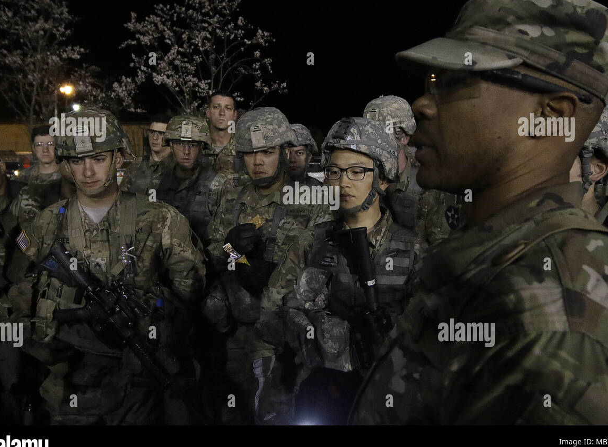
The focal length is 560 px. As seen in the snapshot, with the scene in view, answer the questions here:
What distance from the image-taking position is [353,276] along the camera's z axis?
11.4 feet

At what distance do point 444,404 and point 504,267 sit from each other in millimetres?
307

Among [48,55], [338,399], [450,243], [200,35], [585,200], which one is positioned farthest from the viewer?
[48,55]

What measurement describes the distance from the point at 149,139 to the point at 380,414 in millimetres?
8164

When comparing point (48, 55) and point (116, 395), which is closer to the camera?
point (116, 395)

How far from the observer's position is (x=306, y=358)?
3295 millimetres

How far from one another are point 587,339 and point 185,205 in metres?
6.13

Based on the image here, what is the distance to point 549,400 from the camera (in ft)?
3.16

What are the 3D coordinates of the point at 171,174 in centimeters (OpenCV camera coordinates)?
(-177, -66, 749)

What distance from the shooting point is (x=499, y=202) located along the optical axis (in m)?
1.36

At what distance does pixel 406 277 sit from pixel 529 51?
8.01 feet

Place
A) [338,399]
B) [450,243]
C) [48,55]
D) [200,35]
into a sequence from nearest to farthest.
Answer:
1. [450,243]
2. [338,399]
3. [200,35]
4. [48,55]

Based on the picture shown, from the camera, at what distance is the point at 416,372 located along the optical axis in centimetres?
132

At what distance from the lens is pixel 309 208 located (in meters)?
5.16

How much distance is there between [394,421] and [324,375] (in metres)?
1.84

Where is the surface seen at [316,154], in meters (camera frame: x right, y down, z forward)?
(0.42, -2.30, 18.53)

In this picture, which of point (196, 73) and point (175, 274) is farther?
point (196, 73)

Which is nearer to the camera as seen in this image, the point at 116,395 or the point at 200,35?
the point at 116,395

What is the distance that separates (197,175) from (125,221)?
9.87ft

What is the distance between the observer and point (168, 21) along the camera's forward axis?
1013 inches

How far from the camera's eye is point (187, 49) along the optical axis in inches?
977

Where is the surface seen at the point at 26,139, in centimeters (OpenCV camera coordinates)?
(-2098, -633, 4240)

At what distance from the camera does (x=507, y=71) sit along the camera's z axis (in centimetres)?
126
